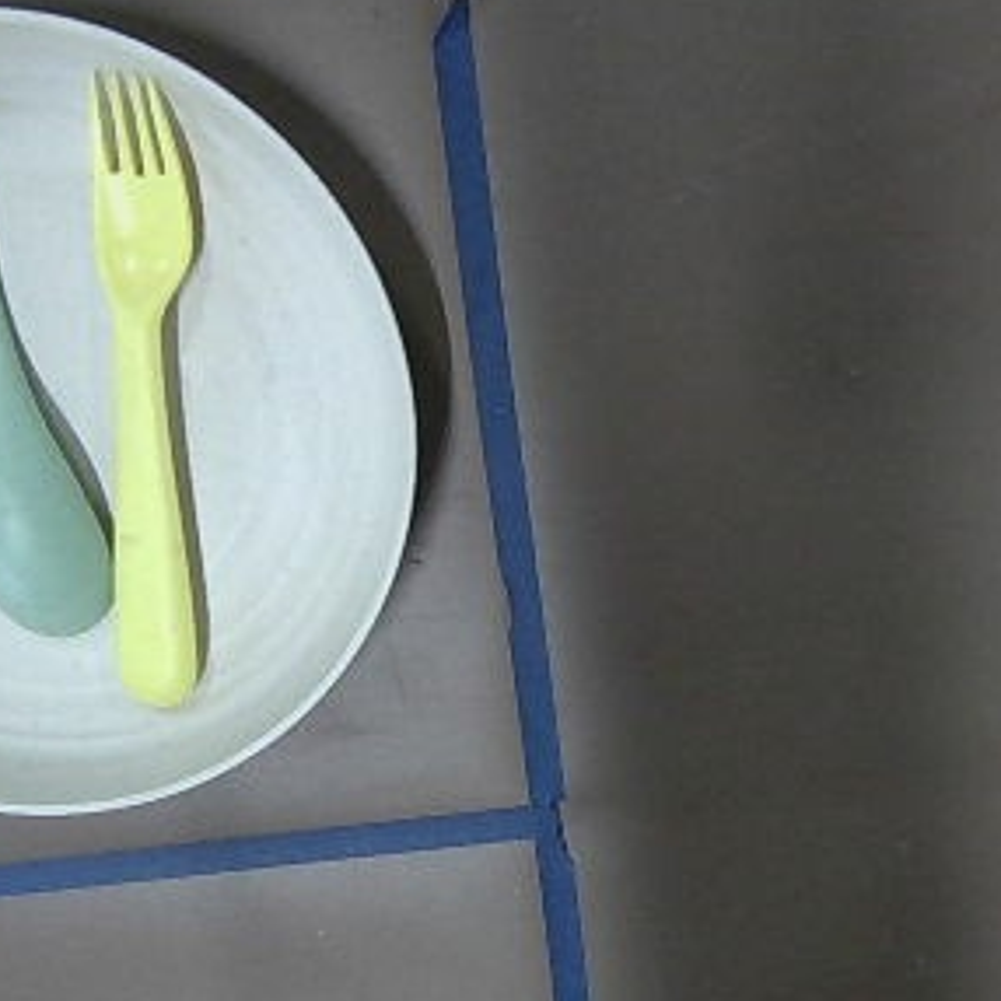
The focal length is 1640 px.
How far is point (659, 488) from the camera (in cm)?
42.3
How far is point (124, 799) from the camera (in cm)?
41.5
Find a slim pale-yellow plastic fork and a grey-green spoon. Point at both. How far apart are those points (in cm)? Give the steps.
Slim pale-yellow plastic fork: at (145, 183), depth ≈ 39.1 cm
Grey-green spoon: at (29, 523), depth ≈ 41.9 cm
Offset in the image plane ≈ 8.9 cm
Depth offset = 41.9 - 39.1 = 2.8 cm
Straight-line distance = √(offset in the image plane² + depth offset²) = √(8.9² + 2.8²) = 9.3 cm
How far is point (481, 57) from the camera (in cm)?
39.6
